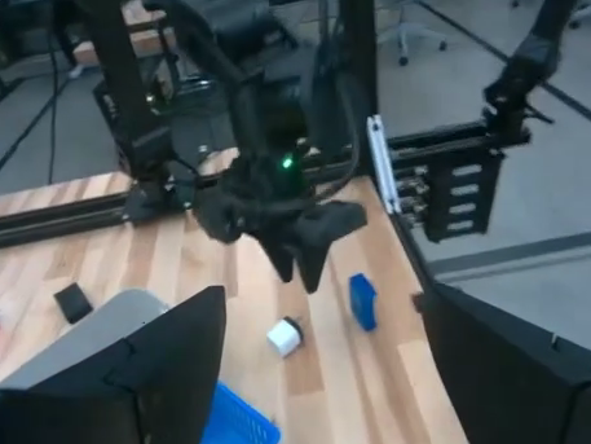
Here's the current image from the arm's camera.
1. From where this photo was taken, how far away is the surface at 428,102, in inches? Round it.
roughly 108 in
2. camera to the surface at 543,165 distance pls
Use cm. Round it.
roughly 211 cm
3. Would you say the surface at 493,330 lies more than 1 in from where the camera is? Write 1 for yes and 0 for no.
1
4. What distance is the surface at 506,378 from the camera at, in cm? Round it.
roughly 7 cm
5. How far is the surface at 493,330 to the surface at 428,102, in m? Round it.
roughly 2.90 m
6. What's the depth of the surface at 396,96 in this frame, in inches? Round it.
roughly 113 in
